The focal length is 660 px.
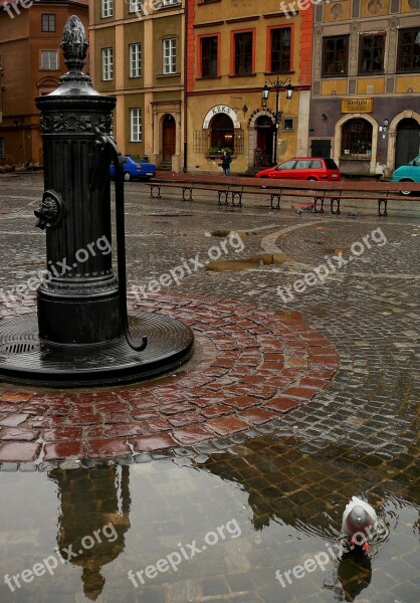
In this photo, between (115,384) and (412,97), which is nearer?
(115,384)

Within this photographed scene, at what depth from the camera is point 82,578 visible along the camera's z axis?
292 centimetres

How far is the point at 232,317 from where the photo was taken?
7133mm

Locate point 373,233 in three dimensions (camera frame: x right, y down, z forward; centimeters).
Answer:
(361, -150, 1455)

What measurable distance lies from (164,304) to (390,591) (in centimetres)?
512

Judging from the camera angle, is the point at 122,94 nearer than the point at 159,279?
No

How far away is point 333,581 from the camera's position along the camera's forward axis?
294cm

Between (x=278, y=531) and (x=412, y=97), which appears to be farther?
(x=412, y=97)

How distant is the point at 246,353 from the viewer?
233 inches

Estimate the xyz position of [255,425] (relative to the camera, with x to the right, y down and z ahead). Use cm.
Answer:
(31, 84, 448)

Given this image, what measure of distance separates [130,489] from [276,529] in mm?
851

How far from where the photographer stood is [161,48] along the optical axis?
3722cm

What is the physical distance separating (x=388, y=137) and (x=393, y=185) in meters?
11.6

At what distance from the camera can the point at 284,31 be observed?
32.7 metres

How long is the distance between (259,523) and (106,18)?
41160 mm

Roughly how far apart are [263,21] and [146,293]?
94.3ft

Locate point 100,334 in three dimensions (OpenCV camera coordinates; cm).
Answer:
(-93, 28, 564)

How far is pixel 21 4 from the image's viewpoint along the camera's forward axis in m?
45.6

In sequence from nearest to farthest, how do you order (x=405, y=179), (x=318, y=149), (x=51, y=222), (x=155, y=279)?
1. (x=51, y=222)
2. (x=155, y=279)
3. (x=405, y=179)
4. (x=318, y=149)

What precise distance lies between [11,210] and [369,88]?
19.3 meters

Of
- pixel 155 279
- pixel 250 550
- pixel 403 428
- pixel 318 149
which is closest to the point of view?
pixel 250 550

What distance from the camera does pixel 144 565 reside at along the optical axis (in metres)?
3.01

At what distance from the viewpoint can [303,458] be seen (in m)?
4.02
